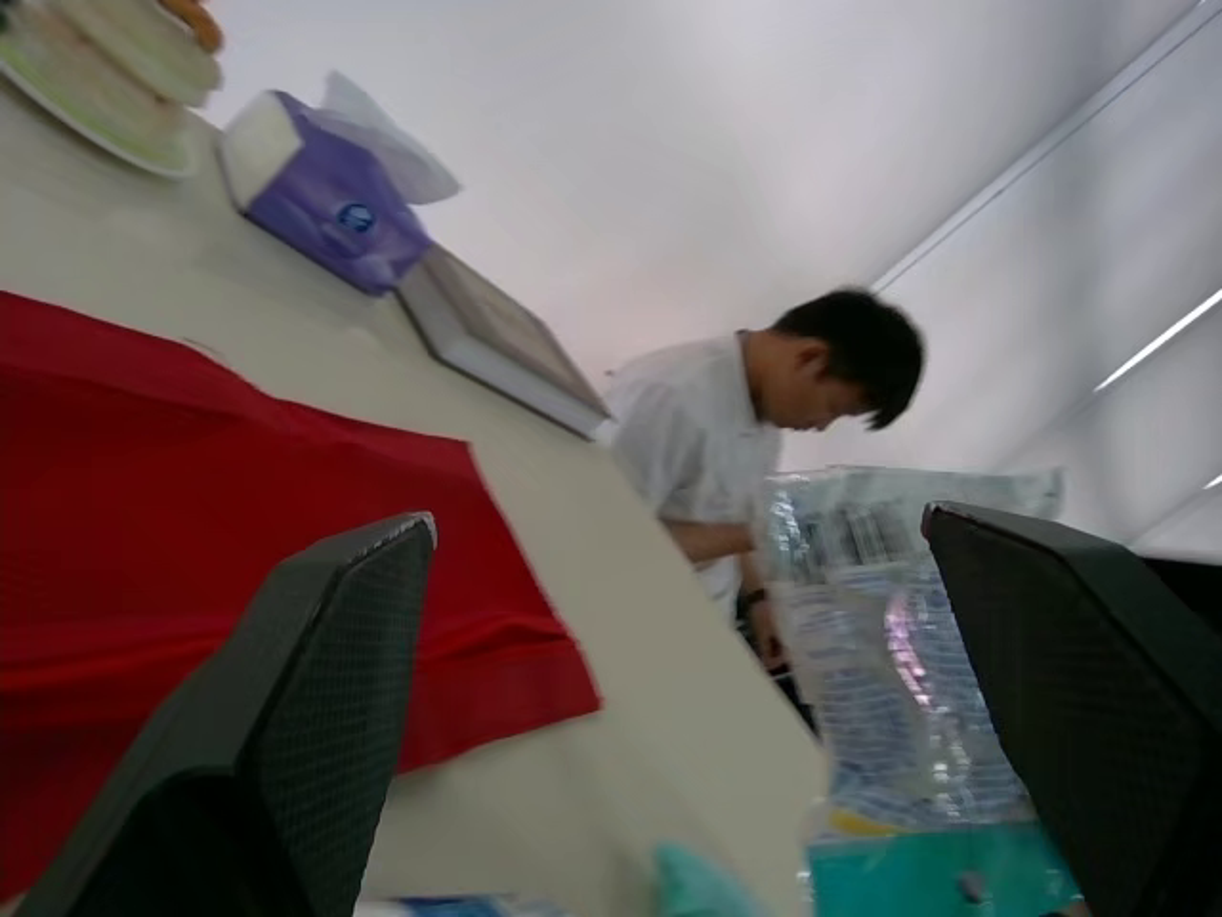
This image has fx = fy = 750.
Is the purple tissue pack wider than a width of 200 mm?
no
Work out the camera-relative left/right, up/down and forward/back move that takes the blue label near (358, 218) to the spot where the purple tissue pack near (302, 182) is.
25 mm to the left, 13 mm up, 33 mm back
